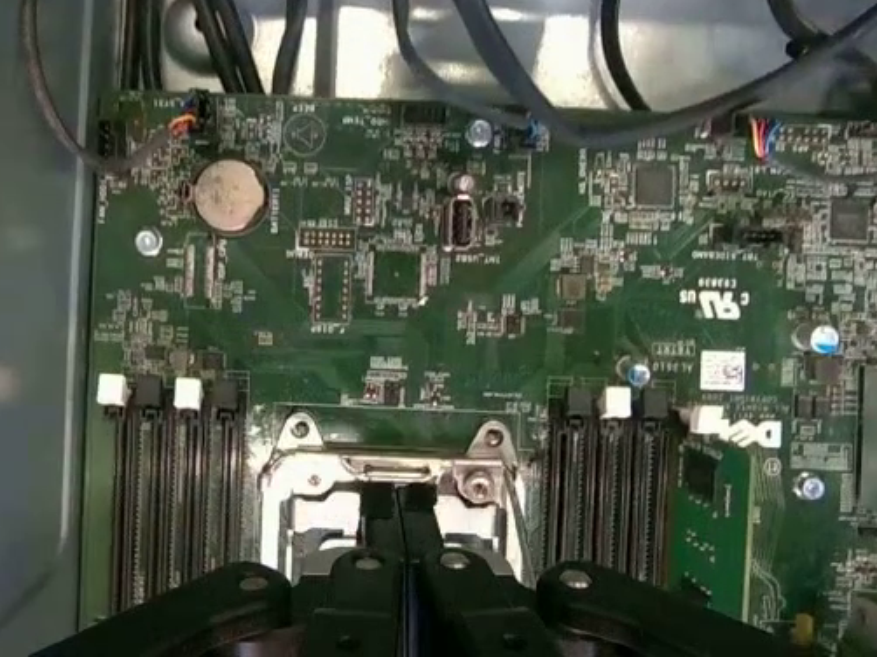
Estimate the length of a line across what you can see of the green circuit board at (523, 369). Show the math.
Actual size ≈ 22.5 cm
Endpoints: (91, 357), (863, 379)
Size in the image = √((863 - 91)² + (379 - 357)²) = 772 px
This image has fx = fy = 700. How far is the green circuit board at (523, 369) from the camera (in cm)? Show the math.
Depth = focal length · actual size / size in the image = 700 · 22.5 / 772 = 20.4 cm
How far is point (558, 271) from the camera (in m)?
0.201
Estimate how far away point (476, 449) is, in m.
0.199
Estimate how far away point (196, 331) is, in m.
0.201
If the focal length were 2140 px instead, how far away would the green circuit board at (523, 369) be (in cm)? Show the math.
Depth = focal length · actual size / size in the image = 2140 · 22.5 / 772 = 62.4 cm
